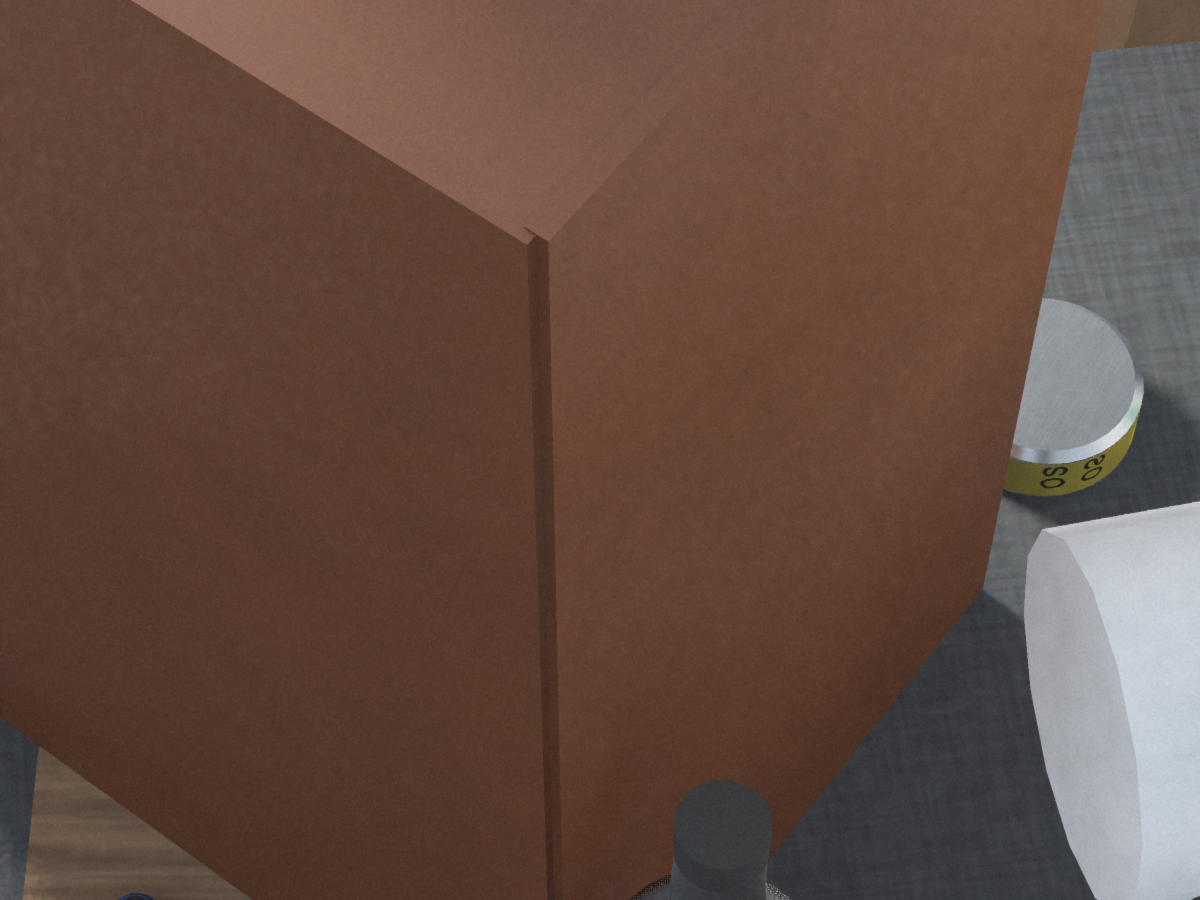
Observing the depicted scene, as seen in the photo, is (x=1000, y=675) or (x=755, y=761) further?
(x=1000, y=675)

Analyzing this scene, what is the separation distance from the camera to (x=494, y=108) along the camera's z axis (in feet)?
2.585

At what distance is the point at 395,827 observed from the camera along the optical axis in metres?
1.132

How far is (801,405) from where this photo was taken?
39.88 inches

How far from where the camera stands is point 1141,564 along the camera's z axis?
0.844 metres

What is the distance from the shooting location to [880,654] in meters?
1.288

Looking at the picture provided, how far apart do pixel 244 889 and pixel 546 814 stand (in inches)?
12.07

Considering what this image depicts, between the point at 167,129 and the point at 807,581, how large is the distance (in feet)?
1.198

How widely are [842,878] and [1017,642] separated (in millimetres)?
133

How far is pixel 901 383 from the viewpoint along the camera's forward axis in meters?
1.098

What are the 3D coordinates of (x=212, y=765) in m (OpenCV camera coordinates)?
(-0.144, 0.117, 1.214)

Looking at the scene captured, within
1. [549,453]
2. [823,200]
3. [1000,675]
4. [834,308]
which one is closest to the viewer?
[549,453]

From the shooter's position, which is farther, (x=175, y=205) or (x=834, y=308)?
(x=834, y=308)

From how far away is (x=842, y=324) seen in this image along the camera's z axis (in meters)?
1.003

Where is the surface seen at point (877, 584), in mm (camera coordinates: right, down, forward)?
(104, 50, 1222)

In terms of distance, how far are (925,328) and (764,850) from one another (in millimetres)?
196

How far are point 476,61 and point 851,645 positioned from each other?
491 millimetres

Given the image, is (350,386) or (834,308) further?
(834,308)

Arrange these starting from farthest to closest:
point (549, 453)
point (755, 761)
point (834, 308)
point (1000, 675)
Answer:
point (1000, 675) > point (755, 761) > point (834, 308) > point (549, 453)

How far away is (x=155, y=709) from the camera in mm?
1209

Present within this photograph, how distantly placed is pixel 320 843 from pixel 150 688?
0.276 ft

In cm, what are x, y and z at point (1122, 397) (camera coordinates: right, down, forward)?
(22.3, -2.2, 139.3)

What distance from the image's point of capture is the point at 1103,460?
1.392 metres
